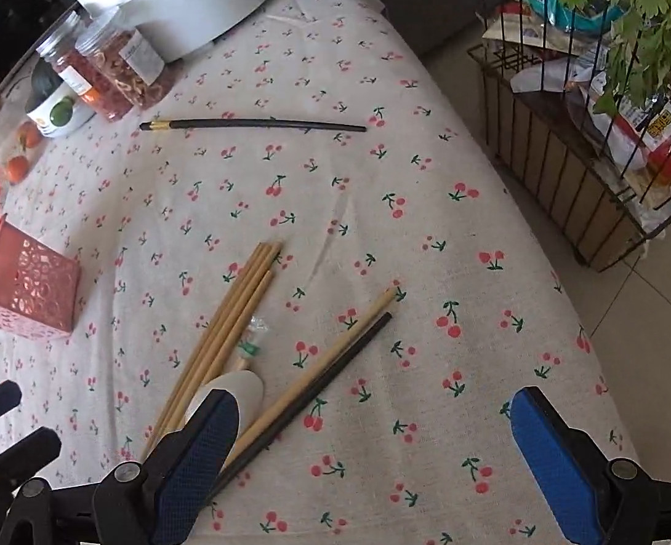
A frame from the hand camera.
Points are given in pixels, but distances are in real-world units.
The spot at <290, 290> and the spot at <184, 235> sit about 11 cm from each other.
The distance between the camera and the spot at <290, 290> comes out to 22 cm.
The spot at <143, 106> is at a depth of 36 cm.
How much farther the spot at <184, 235> is than the spot at <545, 367> from the camera: 11 cm.
The range from the camera to the spot at <445, 441> is 16 cm.
Measured from the camera, the spot at <207, 187> is 28 cm away.
